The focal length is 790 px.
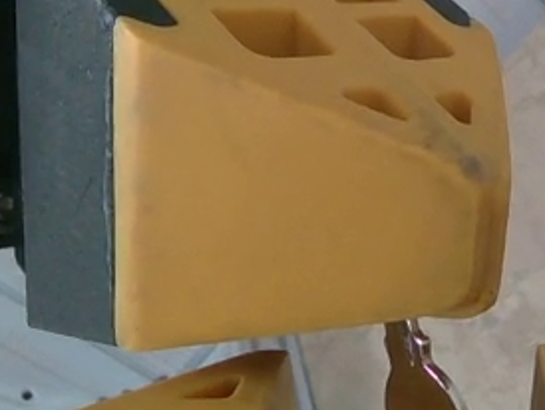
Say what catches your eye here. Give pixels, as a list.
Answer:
- key (422, 409)

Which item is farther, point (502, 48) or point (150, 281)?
point (502, 48)

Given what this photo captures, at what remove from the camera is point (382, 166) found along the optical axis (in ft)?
0.237

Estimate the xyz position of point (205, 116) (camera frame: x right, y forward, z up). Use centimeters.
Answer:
(-0.6, 7.4, 0.8)

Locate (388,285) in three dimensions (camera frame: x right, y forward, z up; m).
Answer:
(0.011, 0.076, -0.008)

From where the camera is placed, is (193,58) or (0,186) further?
(0,186)

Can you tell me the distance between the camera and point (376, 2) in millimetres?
100

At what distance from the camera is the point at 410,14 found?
3.72 inches

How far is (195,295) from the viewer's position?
82 millimetres

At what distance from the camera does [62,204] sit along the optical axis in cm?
9.7

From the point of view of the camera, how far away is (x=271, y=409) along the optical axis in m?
0.086

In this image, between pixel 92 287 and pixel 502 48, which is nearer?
pixel 92 287

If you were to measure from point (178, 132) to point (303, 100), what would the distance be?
0.012 m

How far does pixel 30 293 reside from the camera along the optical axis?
4.48 inches

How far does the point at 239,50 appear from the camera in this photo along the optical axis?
7.7 centimetres
